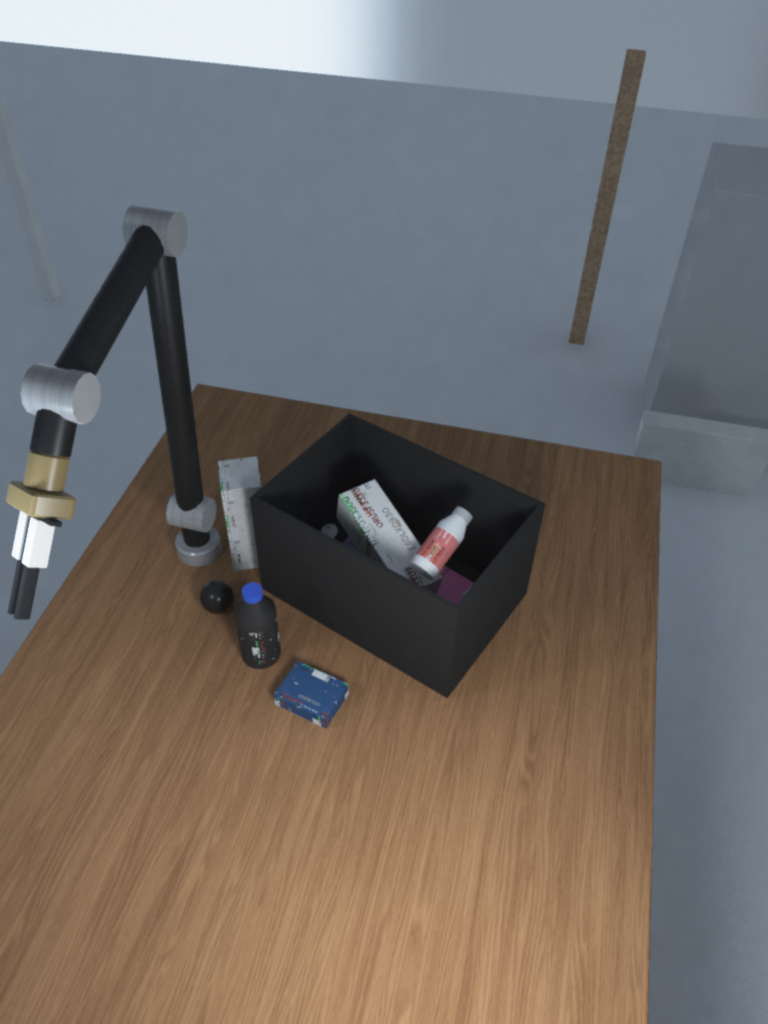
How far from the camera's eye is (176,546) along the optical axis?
149.7cm

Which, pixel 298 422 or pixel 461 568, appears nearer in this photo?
pixel 461 568

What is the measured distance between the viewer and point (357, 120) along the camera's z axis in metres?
4.752

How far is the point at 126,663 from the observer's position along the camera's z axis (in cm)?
135.9

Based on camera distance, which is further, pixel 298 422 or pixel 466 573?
pixel 298 422

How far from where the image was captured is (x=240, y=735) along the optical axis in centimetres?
127.2

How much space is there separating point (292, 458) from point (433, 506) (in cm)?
37.7

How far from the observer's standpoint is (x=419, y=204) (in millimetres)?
4028

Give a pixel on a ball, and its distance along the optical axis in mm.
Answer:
[216,597], 1394 mm

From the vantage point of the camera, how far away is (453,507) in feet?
4.732

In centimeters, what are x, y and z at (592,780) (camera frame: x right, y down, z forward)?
(30.2, 38.9, 122.9)

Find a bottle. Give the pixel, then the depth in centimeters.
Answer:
(441, 543), 126.7 centimeters

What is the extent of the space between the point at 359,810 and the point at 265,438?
832mm

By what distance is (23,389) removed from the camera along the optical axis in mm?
963

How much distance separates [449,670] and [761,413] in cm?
184.3

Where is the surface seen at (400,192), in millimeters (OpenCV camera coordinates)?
(80, -1551, 4116)

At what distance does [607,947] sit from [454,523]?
59.8cm

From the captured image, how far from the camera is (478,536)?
4.752 feet

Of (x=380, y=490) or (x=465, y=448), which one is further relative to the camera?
(x=465, y=448)
